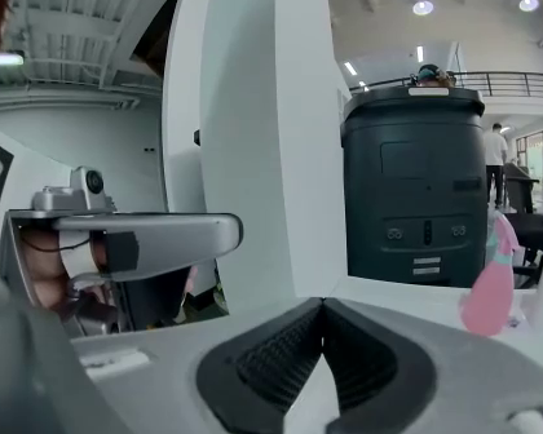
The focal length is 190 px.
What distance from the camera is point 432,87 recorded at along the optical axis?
0.362 m

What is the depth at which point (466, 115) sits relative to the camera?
1.227 feet

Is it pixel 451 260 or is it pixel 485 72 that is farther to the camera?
pixel 485 72

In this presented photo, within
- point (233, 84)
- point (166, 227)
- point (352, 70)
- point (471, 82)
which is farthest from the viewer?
point (352, 70)

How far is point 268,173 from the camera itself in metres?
0.278

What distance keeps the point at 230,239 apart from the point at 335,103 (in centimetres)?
40.8

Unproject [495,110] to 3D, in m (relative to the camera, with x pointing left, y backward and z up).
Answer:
(-5.673, -2.463, 2.768)

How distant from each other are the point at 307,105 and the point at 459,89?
522mm

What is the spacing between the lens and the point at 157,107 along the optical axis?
3.186 meters

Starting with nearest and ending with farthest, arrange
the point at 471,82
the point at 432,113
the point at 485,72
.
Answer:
1. the point at 432,113
2. the point at 485,72
3. the point at 471,82

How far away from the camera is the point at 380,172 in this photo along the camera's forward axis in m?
0.543

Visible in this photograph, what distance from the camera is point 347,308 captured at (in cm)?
8.8

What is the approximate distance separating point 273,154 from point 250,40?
7.81 inches

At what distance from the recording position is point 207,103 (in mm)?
341

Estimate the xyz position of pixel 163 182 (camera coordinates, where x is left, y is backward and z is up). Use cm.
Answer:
(199.3, -349.8, 58.4)

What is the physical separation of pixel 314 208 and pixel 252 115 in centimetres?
18.4

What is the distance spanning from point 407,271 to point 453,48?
22.672 ft

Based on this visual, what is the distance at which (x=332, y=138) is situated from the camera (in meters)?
0.377

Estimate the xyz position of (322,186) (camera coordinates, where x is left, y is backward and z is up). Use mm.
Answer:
(-94, -352, 57)

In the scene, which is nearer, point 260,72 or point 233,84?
point 260,72

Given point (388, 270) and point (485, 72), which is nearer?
point (388, 270)

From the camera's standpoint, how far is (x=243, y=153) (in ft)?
0.986

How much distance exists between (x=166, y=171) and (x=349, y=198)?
96.1cm
